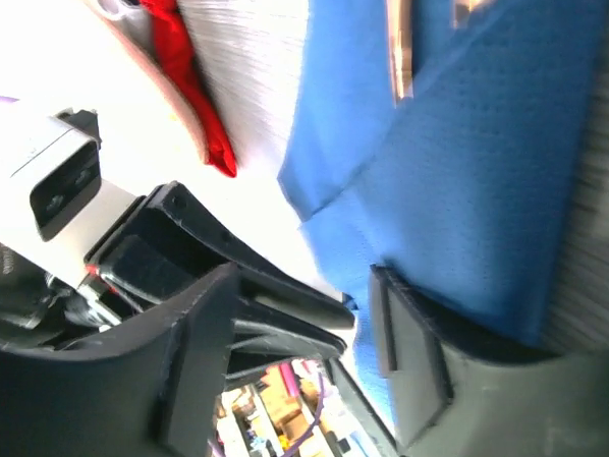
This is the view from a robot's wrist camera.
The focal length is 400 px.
Is the spot at pixel (209, 252) in front of the spot at pixel (10, 134), as seen from the camera? Yes or no?
No

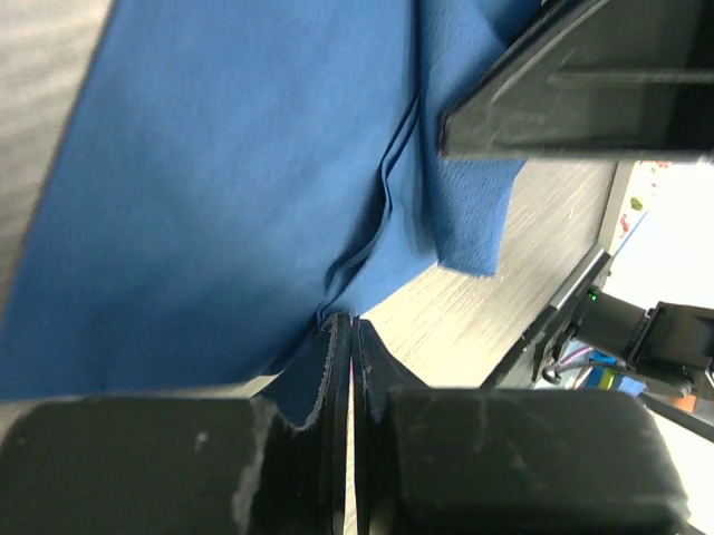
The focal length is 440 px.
Is the spot at pixel (78, 342) in front of the spot at pixel (440, 352), as seen from the camera? Yes or no?
Yes

